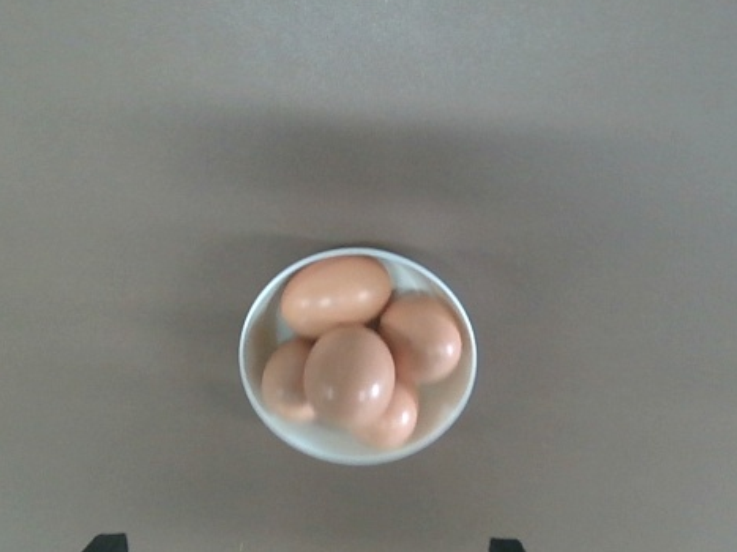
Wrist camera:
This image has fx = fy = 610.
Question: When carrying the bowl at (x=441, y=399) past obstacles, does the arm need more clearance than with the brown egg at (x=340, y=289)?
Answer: Yes

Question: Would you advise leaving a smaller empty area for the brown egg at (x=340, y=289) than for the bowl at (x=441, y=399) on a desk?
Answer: Yes

